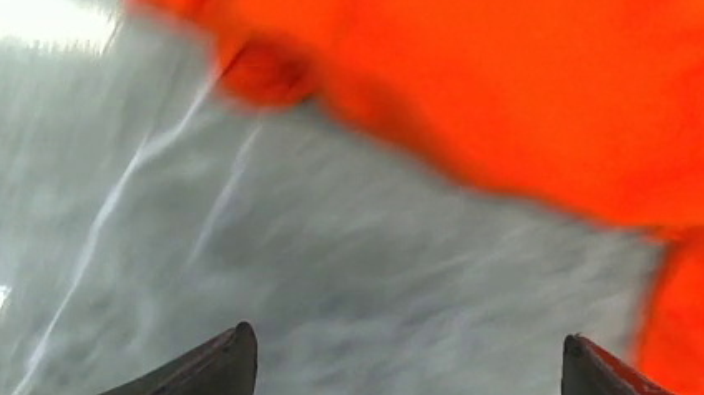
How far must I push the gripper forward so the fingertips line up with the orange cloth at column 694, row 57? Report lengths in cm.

14.6

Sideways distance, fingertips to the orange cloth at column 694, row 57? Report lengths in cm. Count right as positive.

+10.7

